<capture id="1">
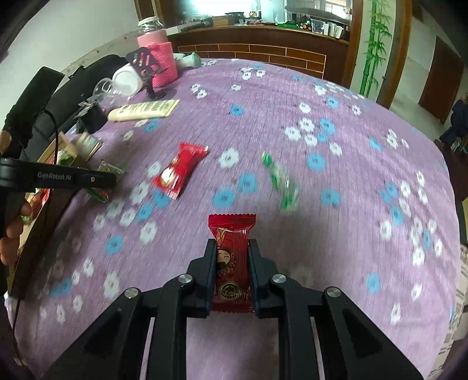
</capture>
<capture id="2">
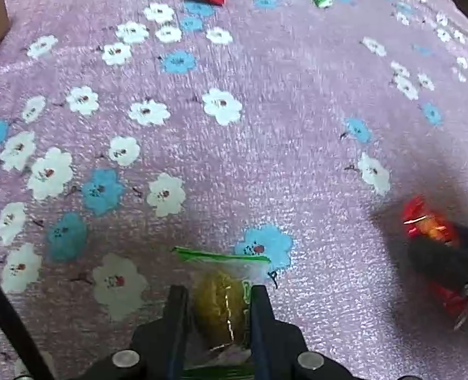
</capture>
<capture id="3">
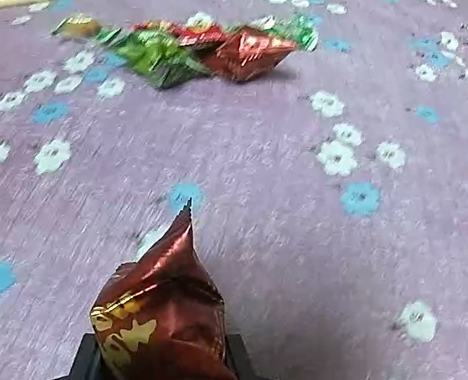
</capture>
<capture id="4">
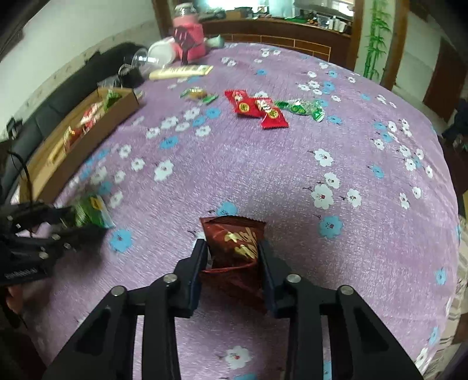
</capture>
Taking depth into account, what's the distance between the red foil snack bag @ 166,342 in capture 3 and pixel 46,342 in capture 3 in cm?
9.3 cm
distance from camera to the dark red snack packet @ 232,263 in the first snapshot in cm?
10.2 cm
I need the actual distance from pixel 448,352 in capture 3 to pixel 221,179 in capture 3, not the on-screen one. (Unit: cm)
13.9 cm
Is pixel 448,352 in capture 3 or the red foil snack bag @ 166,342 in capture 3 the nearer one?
The red foil snack bag @ 166,342 in capture 3
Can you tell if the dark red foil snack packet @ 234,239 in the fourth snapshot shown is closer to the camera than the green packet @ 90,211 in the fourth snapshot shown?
Yes
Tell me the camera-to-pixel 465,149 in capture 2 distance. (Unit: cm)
22.2 cm
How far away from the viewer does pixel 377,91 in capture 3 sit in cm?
27.6 cm
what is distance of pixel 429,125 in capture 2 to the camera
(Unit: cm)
22.3 cm
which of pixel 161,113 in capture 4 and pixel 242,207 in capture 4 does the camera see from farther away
Pixel 161,113 in capture 4
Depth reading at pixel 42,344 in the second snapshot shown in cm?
10.6 cm
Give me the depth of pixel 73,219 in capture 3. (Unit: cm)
19.3 cm
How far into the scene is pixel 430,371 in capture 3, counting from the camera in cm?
14.8 cm
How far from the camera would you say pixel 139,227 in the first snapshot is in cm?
16.1 cm
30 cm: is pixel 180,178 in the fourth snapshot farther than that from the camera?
No
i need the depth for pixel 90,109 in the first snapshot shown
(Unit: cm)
24.5 cm
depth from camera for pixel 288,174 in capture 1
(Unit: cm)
17.9 cm
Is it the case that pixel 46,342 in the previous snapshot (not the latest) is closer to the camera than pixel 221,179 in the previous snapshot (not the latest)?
Yes
